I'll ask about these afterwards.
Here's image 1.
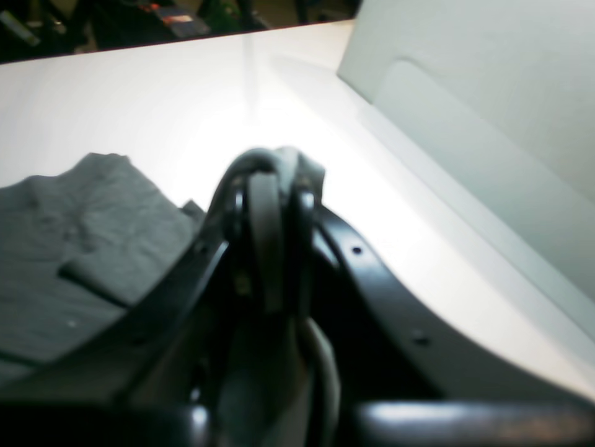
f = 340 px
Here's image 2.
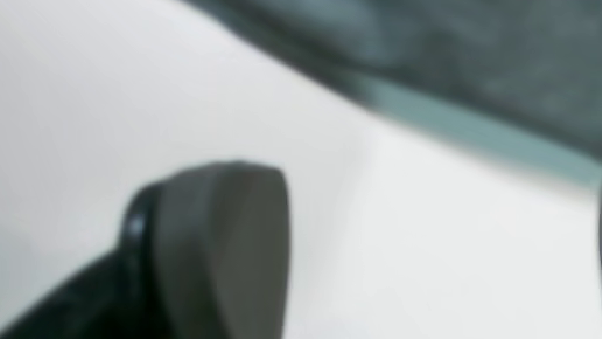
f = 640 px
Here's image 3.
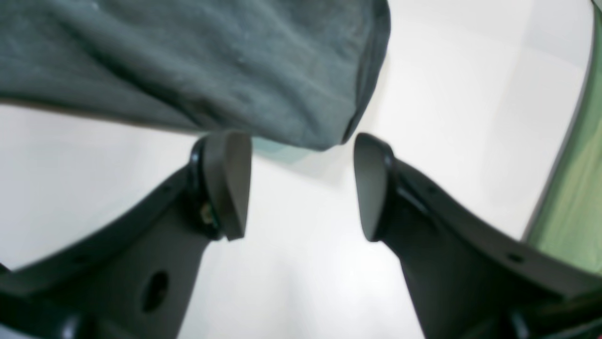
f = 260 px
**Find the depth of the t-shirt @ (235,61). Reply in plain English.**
The camera is separated from the t-shirt @ (235,61) by 0.171 m.

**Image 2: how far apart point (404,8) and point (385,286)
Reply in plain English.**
The 3D distance between point (404,8) and point (385,286) comes to 0.068 m.

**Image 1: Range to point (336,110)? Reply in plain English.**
The depth of point (336,110) is 0.599 m.

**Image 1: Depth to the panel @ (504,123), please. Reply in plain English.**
Looking through the camera, the panel @ (504,123) is about 0.485 m away.

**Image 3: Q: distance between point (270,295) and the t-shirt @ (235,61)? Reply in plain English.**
A straight line from point (270,295) to the t-shirt @ (235,61) would be 0.169 m long.

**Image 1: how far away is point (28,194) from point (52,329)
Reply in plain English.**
Taking depth into account, point (52,329) and point (28,194) are 0.153 m apart.

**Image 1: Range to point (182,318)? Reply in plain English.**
From the look of it, point (182,318) is 0.063 m from the camera.

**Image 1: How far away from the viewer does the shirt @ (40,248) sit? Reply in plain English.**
In camera coordinates, the shirt @ (40,248) has a depth of 0.312 m.

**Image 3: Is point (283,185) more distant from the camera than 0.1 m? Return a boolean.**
True

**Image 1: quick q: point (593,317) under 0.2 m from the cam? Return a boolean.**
False

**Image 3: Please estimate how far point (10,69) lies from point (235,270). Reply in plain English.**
Point (235,270) lies at a distance from point (10,69) of about 0.183 m.

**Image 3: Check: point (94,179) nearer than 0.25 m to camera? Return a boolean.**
True

